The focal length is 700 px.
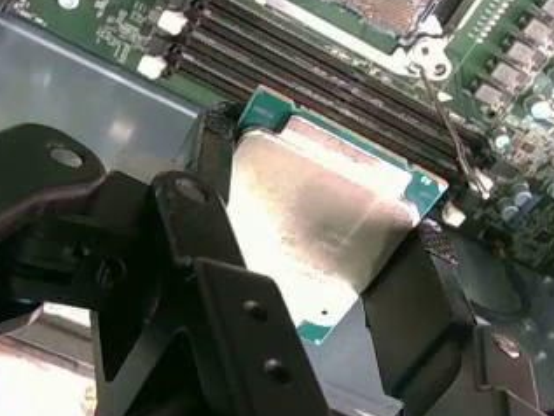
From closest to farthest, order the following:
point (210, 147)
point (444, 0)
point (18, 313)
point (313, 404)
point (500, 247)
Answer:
1. point (313, 404)
2. point (18, 313)
3. point (210, 147)
4. point (444, 0)
5. point (500, 247)

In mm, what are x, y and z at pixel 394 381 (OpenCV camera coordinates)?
(24, 35, 139)

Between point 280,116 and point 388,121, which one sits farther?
point 388,121

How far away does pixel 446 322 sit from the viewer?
132 millimetres

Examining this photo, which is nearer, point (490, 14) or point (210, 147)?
point (210, 147)

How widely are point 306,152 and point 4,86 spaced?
5.84 inches

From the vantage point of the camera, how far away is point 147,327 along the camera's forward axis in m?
0.099

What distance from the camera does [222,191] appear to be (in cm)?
12.6

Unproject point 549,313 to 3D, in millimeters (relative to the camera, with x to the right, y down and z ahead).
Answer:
(117, 46, 298)

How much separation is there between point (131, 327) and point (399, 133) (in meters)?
0.218

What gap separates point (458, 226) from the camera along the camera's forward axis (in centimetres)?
33.4

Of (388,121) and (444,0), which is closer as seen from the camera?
(444,0)

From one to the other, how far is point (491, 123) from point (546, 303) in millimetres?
82

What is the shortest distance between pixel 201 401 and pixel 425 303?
0.232ft

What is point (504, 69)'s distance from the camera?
0.931 feet

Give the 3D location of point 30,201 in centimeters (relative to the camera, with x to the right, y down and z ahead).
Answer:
(-3.4, -0.1, 9.4)

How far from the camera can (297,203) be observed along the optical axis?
147 millimetres

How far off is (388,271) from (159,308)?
71 millimetres

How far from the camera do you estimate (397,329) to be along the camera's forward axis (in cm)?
14.5

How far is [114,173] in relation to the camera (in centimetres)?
11.9

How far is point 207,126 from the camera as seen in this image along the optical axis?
13.9 cm

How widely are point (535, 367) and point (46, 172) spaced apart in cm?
23.7

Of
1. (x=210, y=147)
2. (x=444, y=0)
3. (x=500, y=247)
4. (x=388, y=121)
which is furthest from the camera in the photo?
(x=500, y=247)
